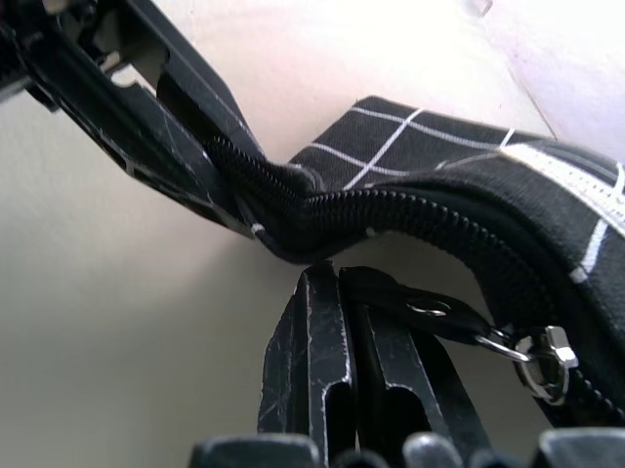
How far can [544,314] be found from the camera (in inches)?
2.44

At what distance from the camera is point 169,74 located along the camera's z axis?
9.7 centimetres

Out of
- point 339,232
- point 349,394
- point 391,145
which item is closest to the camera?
point 349,394

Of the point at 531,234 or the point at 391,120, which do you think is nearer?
the point at 531,234

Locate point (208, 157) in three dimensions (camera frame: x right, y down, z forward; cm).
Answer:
(-2.5, -1.9, 9.8)

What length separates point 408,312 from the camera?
2.65 inches

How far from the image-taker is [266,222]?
0.101 m

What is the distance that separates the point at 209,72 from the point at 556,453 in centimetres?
10.5

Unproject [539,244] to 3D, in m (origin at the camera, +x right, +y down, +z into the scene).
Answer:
(0.037, 0.002, 0.060)

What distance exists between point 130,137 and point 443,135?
95 millimetres

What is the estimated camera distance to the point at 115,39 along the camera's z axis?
0.103 metres

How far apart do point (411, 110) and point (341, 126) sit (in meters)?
0.027

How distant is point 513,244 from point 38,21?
0.363 ft

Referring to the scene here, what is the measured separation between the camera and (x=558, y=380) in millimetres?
60

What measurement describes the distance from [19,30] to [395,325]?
0.105 metres

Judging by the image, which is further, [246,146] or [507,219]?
[246,146]

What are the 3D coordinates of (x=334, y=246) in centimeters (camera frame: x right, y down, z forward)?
(0.6, 0.3, 8.8)

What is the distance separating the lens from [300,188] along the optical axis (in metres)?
0.088

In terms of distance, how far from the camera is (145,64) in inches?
4.15

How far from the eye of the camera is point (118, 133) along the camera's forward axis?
9.2cm

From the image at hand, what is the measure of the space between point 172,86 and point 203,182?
27 millimetres

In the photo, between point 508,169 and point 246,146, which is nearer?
point 508,169

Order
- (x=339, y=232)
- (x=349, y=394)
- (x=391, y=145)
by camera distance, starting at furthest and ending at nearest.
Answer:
1. (x=391, y=145)
2. (x=339, y=232)
3. (x=349, y=394)
